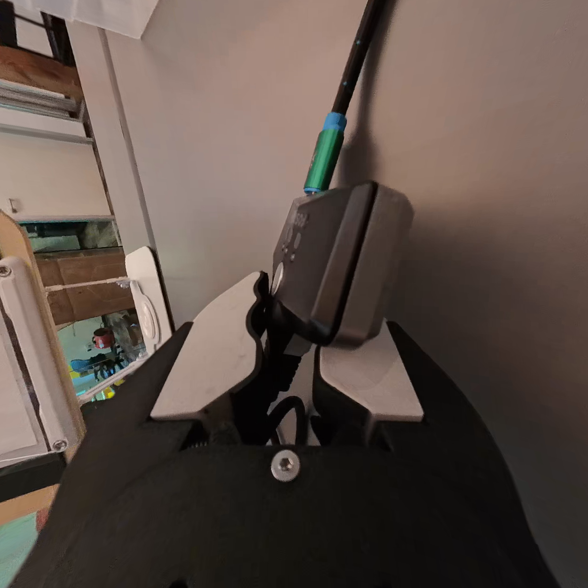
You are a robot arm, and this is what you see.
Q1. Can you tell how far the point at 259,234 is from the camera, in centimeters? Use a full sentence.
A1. The distance between the lens and the point at 259,234 is 17.9 centimeters.

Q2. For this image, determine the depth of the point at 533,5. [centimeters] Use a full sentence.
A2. The camera sees the point at 533,5 at a depth of 7.2 centimeters.

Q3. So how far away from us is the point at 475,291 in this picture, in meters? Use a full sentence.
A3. The distance from the camera to the point at 475,291 is 0.096 meters.

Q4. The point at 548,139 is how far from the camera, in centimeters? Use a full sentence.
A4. The range from the camera to the point at 548,139 is 7.5 centimeters.

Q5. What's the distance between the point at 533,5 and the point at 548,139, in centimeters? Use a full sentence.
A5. distance from the point at 533,5 to the point at 548,139 is roughly 3.8 centimeters

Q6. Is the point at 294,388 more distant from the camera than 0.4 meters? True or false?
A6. False.

